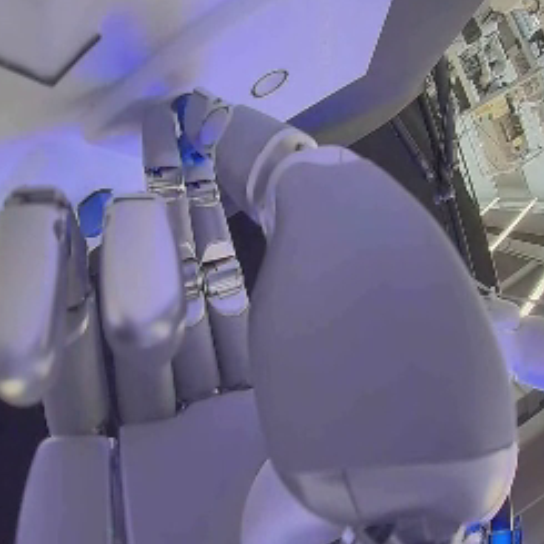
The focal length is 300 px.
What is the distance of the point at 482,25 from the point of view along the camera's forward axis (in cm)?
206.1

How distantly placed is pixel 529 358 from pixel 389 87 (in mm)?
376

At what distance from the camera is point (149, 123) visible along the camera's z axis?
0.376 ft

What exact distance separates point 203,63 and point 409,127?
679 mm

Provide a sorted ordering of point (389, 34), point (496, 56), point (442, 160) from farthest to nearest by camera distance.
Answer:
point (496, 56) → point (442, 160) → point (389, 34)

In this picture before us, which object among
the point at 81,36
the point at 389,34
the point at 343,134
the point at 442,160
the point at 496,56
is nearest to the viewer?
the point at 81,36

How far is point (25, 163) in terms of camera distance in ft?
0.327

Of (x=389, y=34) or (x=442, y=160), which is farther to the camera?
(x=442, y=160)

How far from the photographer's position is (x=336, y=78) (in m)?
0.206

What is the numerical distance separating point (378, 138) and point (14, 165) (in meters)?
0.681

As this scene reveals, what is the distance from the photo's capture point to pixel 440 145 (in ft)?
2.036

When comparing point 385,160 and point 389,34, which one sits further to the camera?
point 385,160

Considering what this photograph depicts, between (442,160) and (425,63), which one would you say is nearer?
(425,63)

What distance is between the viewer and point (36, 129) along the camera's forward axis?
8.7 cm

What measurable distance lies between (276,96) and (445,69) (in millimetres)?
525

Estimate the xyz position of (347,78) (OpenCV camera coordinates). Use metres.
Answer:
(0.063, -0.125, 0.218)

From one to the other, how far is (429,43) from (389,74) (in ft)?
0.167

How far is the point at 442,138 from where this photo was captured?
0.590m

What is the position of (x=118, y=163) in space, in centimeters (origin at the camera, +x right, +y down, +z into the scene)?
(-8.5, -4.6, 14.7)

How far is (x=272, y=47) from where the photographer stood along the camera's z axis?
0.405ft

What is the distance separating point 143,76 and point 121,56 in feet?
0.051

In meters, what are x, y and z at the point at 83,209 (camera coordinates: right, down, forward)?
(-0.114, -0.026, 0.158)

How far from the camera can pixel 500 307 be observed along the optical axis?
374mm
